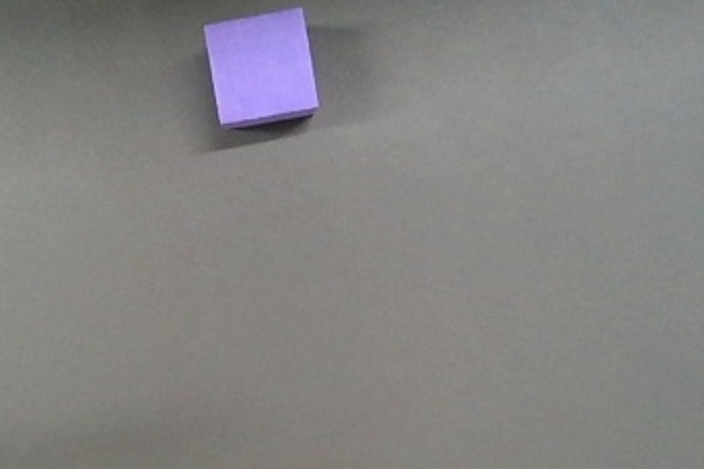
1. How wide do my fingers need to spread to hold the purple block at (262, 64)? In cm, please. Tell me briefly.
Probably around 6 centimetres.
